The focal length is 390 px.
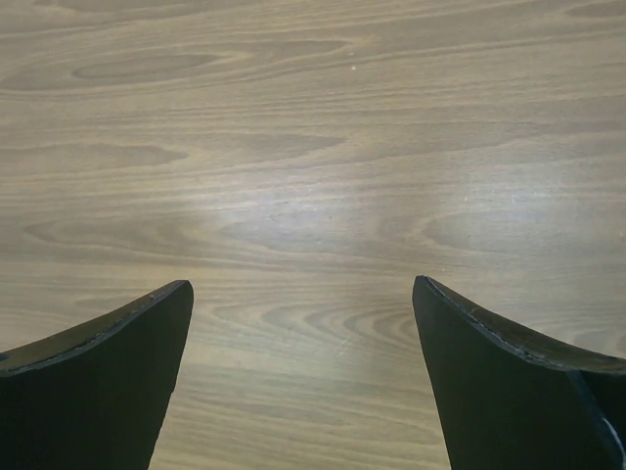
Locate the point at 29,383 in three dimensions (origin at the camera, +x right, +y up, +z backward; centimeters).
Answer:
(-4.9, -2.5, -6.6)

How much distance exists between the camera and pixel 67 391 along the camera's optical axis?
0.075 metres

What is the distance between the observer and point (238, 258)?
0.308m

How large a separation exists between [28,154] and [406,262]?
1.211 ft

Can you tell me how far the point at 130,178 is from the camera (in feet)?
1.108

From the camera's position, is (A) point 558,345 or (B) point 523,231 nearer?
(A) point 558,345

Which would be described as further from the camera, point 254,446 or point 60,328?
point 60,328

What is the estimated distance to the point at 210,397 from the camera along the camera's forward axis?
314 mm

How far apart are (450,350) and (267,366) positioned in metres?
0.216

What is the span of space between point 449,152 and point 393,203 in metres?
0.051

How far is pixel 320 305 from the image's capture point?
0.950 feet

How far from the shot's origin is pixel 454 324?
0.350 ft

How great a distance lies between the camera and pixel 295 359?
0.294 metres

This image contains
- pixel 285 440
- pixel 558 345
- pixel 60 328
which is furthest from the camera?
pixel 60 328

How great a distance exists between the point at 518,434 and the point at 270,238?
242 mm

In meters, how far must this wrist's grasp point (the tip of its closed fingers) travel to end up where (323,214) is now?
0.145

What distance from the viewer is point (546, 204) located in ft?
0.816

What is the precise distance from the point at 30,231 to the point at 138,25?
0.716 feet

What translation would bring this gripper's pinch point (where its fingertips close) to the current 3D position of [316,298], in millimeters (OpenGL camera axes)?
(6, -26, -141)

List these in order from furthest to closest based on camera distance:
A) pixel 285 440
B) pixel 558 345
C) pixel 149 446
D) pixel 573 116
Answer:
pixel 285 440 > pixel 573 116 > pixel 149 446 > pixel 558 345

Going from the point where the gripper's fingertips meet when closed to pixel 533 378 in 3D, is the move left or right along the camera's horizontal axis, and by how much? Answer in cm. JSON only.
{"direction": "right", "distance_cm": 4.4}

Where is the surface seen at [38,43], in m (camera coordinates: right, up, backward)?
(-0.266, 0.187, -0.368)

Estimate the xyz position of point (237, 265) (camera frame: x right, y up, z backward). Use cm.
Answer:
(-6.2, -2.2, -30.9)

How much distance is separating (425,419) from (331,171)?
189mm

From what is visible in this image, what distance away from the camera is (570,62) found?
246mm

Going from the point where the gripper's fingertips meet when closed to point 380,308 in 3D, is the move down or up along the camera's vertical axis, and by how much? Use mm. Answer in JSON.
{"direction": "down", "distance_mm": 32}

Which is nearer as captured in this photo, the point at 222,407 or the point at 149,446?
the point at 149,446
